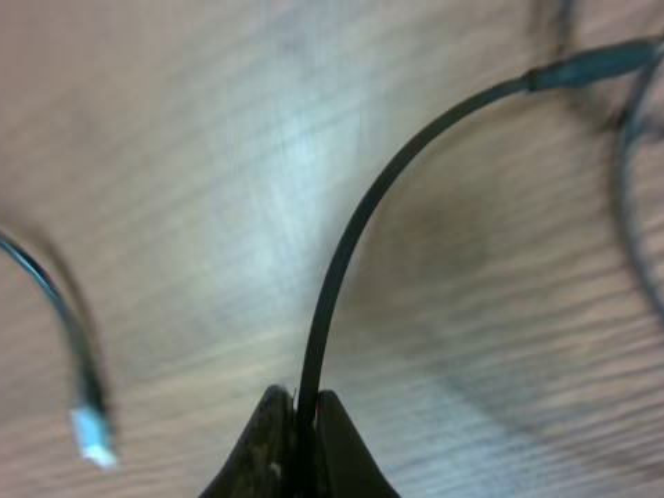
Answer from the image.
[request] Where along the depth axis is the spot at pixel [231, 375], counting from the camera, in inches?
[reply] I'd estimate 7.6 in.
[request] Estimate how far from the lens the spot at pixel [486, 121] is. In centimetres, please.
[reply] I'd estimate 16.7 cm.
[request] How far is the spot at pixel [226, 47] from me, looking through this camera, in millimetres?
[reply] About 168 mm from the camera.
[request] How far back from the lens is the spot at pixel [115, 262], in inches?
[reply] Estimated at 7.3 in.
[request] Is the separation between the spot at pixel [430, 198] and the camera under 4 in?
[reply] no
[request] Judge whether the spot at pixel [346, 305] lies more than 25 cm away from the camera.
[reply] no
